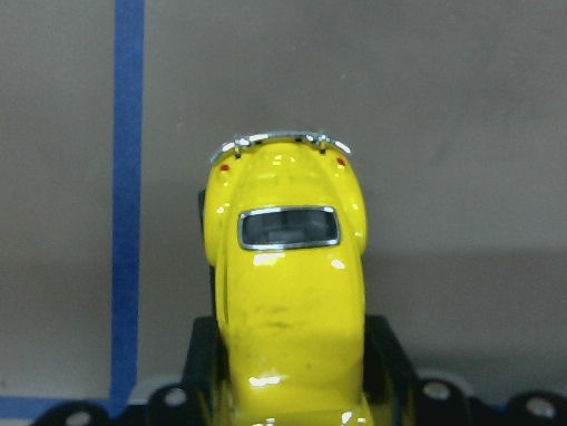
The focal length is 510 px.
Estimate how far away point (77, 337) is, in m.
0.197
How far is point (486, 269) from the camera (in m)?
0.198
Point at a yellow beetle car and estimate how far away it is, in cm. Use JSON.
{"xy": [285, 226], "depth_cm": 13.5}
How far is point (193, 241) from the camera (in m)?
0.192
